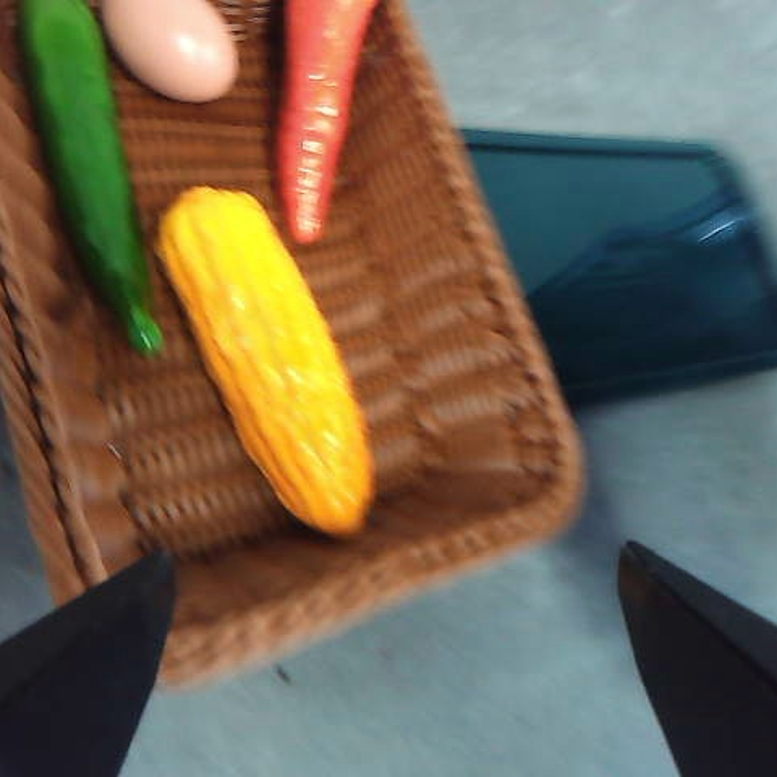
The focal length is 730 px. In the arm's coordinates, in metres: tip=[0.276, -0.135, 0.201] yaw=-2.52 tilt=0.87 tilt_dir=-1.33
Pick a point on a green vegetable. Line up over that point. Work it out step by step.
Green vegetable: at (86, 161)
Spot straight below the gripper: (245, 639)
Gap right in the image ≈ -0.071 m
Gap up in the image ≈ 0.172 m
Image right, in the arm's axes = (cos(yaw), sin(yaw)) = (cos(-2.52), sin(-2.52)) = (-0.813, -0.582)
Image up, in the arm's axes = (-sin(yaw), cos(yaw)) = (0.582, -0.813)
Move = gap right × image right + gap up × image up = -0.071 × (-0.813, -0.582) + 0.172 × (0.582, -0.813) = (0.158, -0.099) m
Target = tip + move = (0.276, -0.135) + (0.158, -0.099) = (0.434, -0.234) m
Distance to move = √(0.158² + (-0.099)²) = 0.186 m
Lined up to begin with (within 0.02 m)? 0.186 ≥ 0.02, so no
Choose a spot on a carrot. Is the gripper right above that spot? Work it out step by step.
Carrot: at (313, 115)
Spot straight below the gripper: (245, 639)
Gap right in the image ≈ 0.013 m
Gap up in the image ≈ 0.219 m
Image right, in the arm's axes = (cos(yaw), sin(yaw)) = (cos(-2.52), sin(-2.52)) = (-0.813, -0.582)
Image up, in the arm's axes = (-sin(yaw), cos(yaw)) = (0.582, -0.813)
Move = gap right × image right + gap up × image up = 0.013 × (-0.813, -0.582) + 0.219 × (0.582, -0.813) = (0.117, -0.186) m
Target = tip + move = (0.276, -0.135) + (0.117, -0.186) = (0.393, -0.321) m
Distance to move = √(0.117² + (-0.186)²) = 0.220 m
Lined up (within 0.02 m)? 0.220 ≥ 0.02, so no
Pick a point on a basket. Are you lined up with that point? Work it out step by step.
Basket: at (510, 405)
Spot straight below the gripper: (245, 639)
Gap right in the image ≈ 0.106 m
Gap up in the image ≈ 0.099 m
Image right, in the arm's axes = (cos(yaw), sin(yaw)) = (cos(-2.52), sin(-2.52)) = (-0.813, -0.582)
Image up, in the arm's axes = (-sin(yaw), cos(yaw)) = (0.582, -0.813)
Move = gap right × image right + gap up × image up = 0.106 × (-0.813, -0.582) + 0.099 × (0.582, -0.813) = (-0.029, -0.142) m
Target = tip + move = (0.276, -0.135) + (-0.029, -0.142) = (0.247, -0.277) m
Distance to move = √((-0.029)² + (-0.142)²) = 0.145 m
Lined up (within 0.02 m)? 0.145 ≥ 0.02, so no
